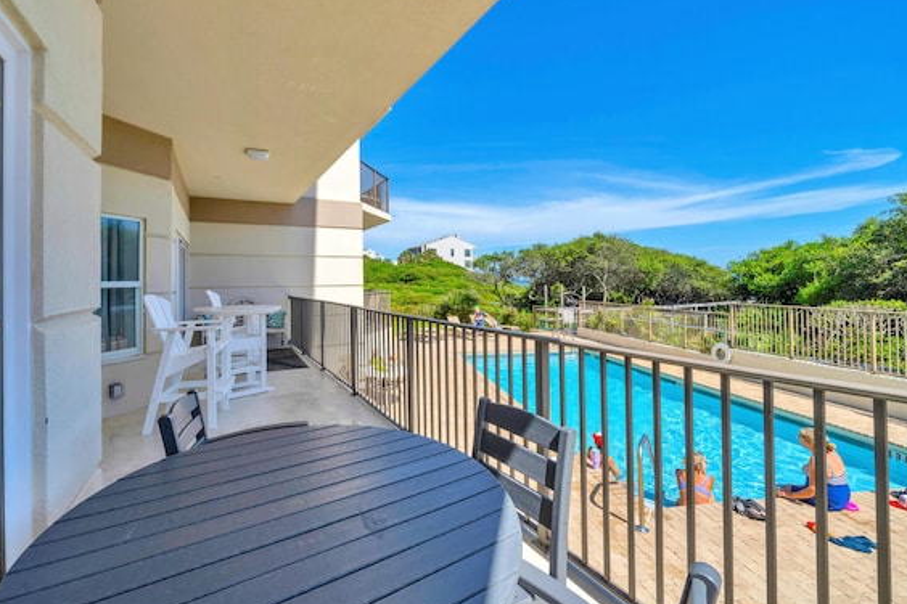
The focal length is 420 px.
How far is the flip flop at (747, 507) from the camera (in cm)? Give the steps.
Edge pixels: (732, 504), (765, 512)
Actual size ~ 31.2 cm
Apparent size = sqrt((765 - 732)**2 + (512 - 504)**2) = 34 px
Distance = focal length * actual size / apparent size = 420 * 31.2 / 34 = 385.4 cm
